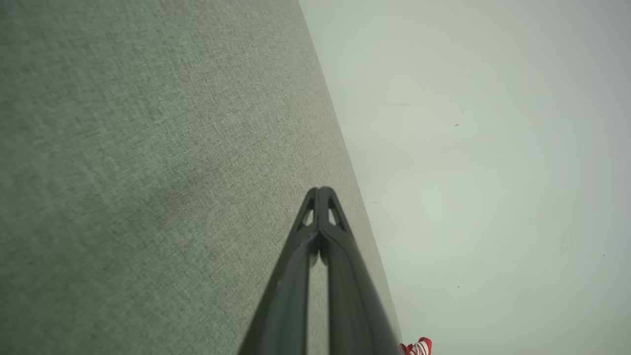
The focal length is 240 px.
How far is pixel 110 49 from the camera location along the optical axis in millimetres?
109

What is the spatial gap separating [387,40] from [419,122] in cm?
16.6

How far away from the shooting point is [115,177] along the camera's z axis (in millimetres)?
105

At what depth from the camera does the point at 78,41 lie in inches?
3.85

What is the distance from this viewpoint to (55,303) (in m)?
0.082

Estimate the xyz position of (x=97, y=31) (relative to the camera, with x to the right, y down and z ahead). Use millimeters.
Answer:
(-98, -65, 104)

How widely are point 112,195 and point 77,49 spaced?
65 mm

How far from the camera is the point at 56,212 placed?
0.087 metres

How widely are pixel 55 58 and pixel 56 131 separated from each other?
0.099 ft

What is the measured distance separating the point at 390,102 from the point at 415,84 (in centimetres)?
5.4

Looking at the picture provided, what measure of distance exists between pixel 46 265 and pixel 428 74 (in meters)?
0.524

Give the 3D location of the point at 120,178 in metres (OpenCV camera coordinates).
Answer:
(-0.086, 0.002, 0.106)

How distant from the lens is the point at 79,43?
0.322 feet

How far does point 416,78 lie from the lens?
445mm

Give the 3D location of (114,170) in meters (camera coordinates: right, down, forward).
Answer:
(-0.088, -0.001, 0.105)

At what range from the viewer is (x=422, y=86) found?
0.449m

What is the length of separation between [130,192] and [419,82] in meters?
0.478

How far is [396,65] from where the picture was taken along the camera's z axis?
445 millimetres
